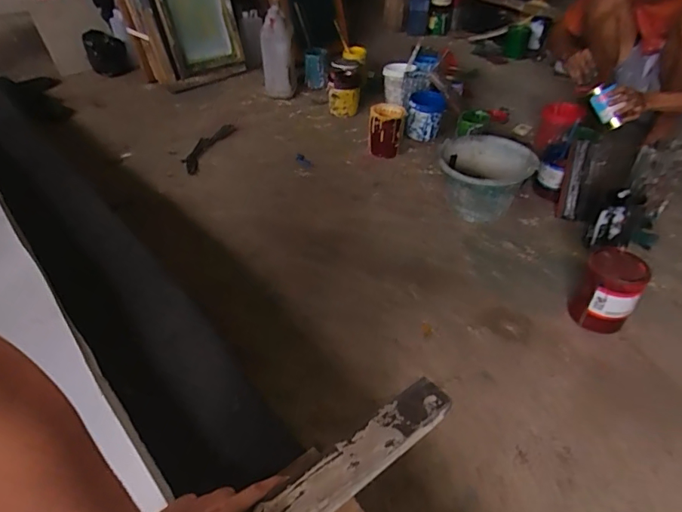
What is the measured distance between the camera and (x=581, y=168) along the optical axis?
114.9cm

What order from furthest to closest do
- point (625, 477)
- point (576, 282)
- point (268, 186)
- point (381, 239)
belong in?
point (268, 186) → point (381, 239) → point (576, 282) → point (625, 477)

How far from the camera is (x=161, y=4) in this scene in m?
1.540

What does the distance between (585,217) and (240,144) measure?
3.331 feet

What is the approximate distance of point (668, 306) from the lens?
973mm

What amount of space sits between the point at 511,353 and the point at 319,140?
0.881 m

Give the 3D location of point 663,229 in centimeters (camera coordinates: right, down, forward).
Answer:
(80.8, -6.5, 114.8)

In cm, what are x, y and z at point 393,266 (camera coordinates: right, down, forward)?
(12.3, 2.4, 107.5)

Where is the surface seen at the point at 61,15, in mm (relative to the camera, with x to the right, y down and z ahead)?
(-1037, -891, 1699)

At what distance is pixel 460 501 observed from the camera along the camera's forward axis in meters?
0.694

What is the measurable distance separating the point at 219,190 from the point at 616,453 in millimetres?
1071

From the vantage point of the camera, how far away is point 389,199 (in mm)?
1275

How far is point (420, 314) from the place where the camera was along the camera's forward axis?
0.953 meters

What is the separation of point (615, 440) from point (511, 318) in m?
0.287

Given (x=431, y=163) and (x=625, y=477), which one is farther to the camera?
(x=431, y=163)

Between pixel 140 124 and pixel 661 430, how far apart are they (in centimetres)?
158.5

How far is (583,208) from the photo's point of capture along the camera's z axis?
114.5cm

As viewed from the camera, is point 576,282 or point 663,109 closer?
point 576,282

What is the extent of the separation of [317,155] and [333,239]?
1.227 ft

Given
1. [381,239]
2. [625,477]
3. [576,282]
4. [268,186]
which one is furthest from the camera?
[268,186]

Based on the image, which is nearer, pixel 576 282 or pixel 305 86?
pixel 576 282

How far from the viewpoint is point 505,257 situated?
1.091 meters

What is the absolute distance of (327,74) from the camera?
1.624 m
